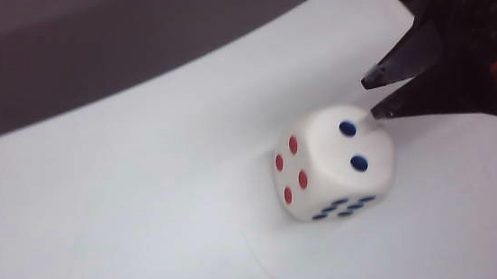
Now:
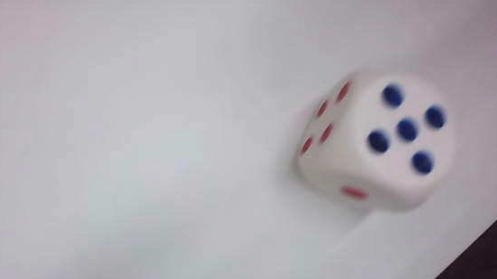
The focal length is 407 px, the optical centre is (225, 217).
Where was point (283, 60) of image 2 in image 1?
[288, 236]
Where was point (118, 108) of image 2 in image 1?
[142, 276]
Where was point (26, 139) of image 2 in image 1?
out of view
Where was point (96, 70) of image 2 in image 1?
[127, 243]
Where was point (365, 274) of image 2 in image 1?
out of view
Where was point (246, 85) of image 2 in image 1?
[256, 256]
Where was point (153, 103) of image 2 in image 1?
[174, 272]
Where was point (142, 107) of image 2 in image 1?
[164, 275]
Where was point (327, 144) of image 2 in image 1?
moved
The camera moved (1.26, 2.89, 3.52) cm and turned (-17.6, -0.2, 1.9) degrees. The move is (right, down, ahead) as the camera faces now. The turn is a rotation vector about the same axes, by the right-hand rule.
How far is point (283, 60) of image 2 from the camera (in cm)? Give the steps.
Same point in image 1: (288, 236)
Lens distortion: small
Without the rotation = (288, 236) rotated by (17.6, 0.2, -1.9) degrees = (290, 106)
Parallax in y = 106 − 60 = 46 px
Pixels from centre = 106 − 217 = -111 px
Depth = (focal length × move down − pixels from centre × move ahead) / parallax = (407 × 2.89 − (-111) × 3.52) / 46 = (1176.23 − (-390.72)) / 46 = 1566.95 / 46 = 34.1 cm
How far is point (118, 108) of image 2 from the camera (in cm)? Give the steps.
Same point in image 1: (142, 276)
Lens distortion: small
Without the rotation = (142, 276) rotated by (17.6, 0.2, -1.9) degrees = (143, 153)
Parallax in y = 153 − 108 = 45 px
Pixels from centre = 153 − 217 = -64 px
Depth = (focal length × move down − pixels from centre × move ahead) / parallax = (407 × 2.89 − (-64) × 3.52) / 45 = (1176.23 − (-225.28)) / 45 = 1401.51 / 45 = 31.1 cm
